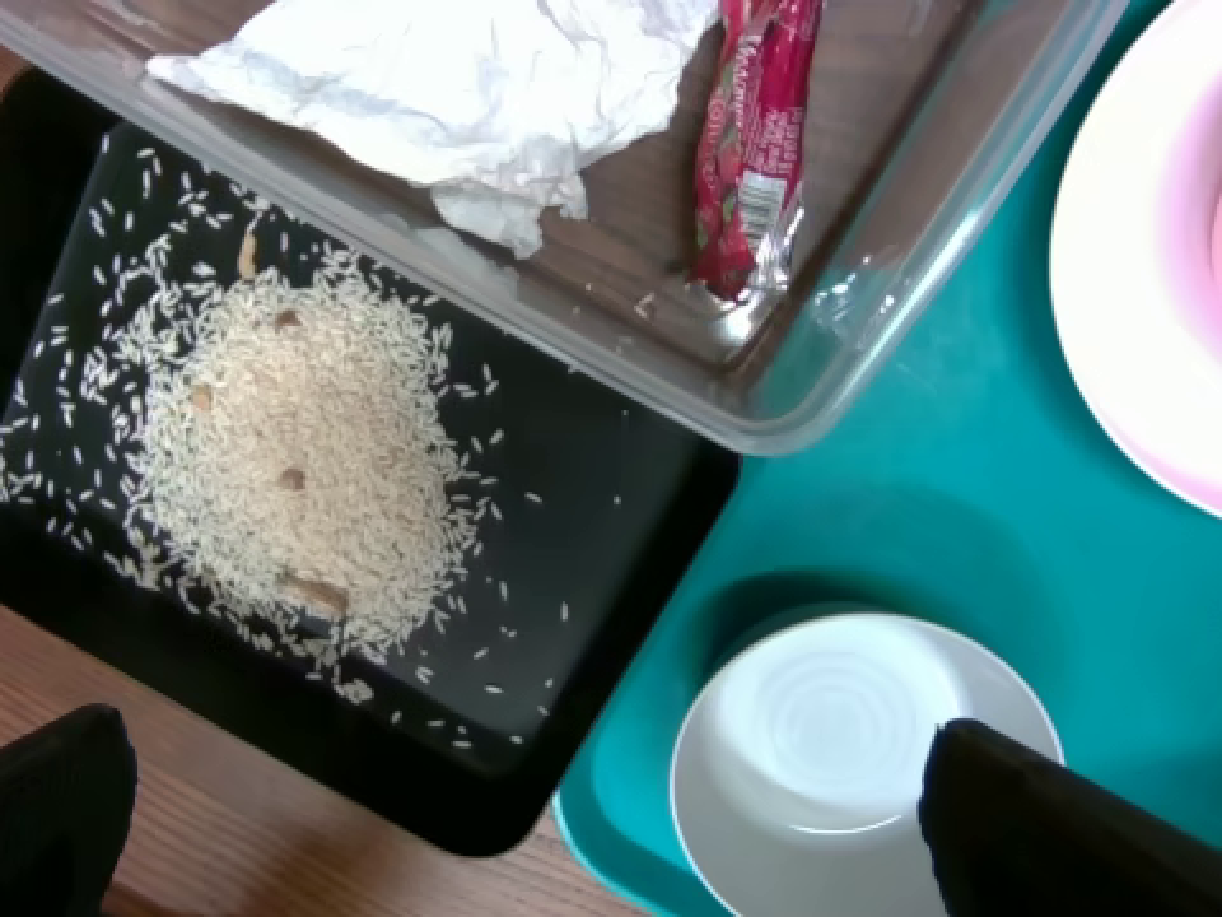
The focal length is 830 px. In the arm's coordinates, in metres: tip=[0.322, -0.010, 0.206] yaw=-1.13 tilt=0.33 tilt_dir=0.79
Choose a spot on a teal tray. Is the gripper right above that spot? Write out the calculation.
Teal tray: pixel (968, 513)
Going straight down, the gripper lands at: (602, 460)
Gap right in the picture ~ 0.129 m
Gap up in the picture ~ -0.014 m
Picture right, in the arm's axes = (cos(yaw), sin(yaw)) = (cos(-1.13), sin(-1.13)) = (0.427, -0.904)
Picture up, in the arm's axes = (-sin(yaw), cos(yaw)) = (0.904, 0.427)
Move = gap right * picture right + gap up * picture up = 0.129 * (0.427, -0.904) + (-0.014) * (0.904, 0.427) = (0.042, -0.123) m
Goal = tip + move = (0.322, -0.010) + (0.042, -0.123) = (0.364, -0.133) m
Length of the move = sqrt(0.042**2 + (-0.123)**2) = 0.130 m
Lined up (within 0.02 m)? 0.130 >= 0.02, so no
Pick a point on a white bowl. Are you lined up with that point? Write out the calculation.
White bowl: pixel (815, 717)
Going straight down, the gripper lands at: (602, 460)
Gap right in the picture ~ 0.081 m
Gap up in the picture ~ -0.093 m
Picture right, in the arm's axes = (cos(yaw), sin(yaw)) = (cos(-1.13), sin(-1.13)) = (0.427, -0.904)
Picture up, in the arm's axes = (-sin(yaw), cos(yaw)) = (0.904, 0.427)
Move = gap right * picture right + gap up * picture up = 0.081 * (0.427, -0.904) + (-0.093) * (0.904, 0.427) = (-0.049, -0.113) m
Goal = tip + move = (0.322, -0.010) + (-0.049, -0.113) = (0.273, -0.123) m
Length of the move = sqrt((-0.049)**2 + (-0.113)**2) = 0.123 m
Lined up (within 0.02 m)? 0.123 >= 0.02, so no
